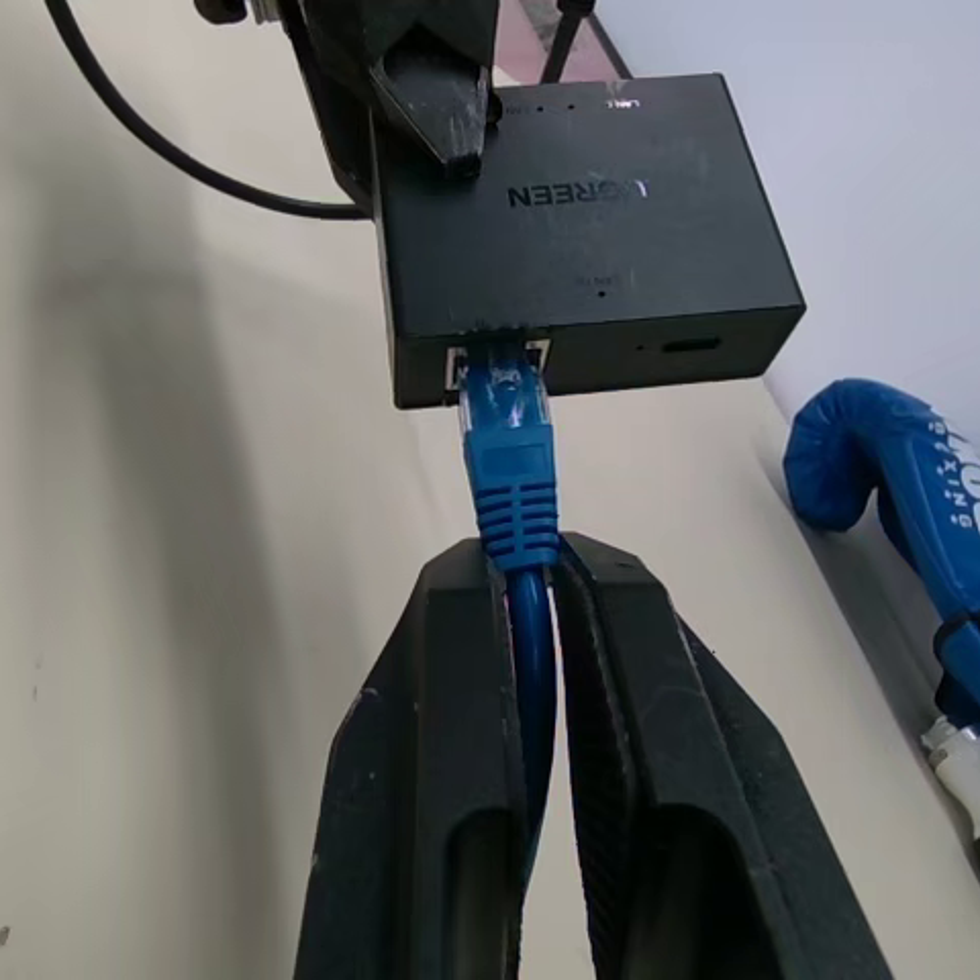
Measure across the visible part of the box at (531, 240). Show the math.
Actual size ≈ 5.9 cm
Edges: (383, 254), (773, 219)
Apparent size = √((773 − 383)² + (254 − 219)²) = 392 px
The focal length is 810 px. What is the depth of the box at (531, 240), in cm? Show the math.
Distance = focal length × actual size / apparent size = 810 × 5.9 / 392 = 12.2 cm
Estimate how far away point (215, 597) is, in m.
0.213
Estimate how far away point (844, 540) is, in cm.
56.4
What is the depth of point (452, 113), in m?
0.115
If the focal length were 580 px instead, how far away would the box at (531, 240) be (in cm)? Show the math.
Distance = focal length × actual size / apparent size = 580 × 5.9 / 392 = 8.7 cm
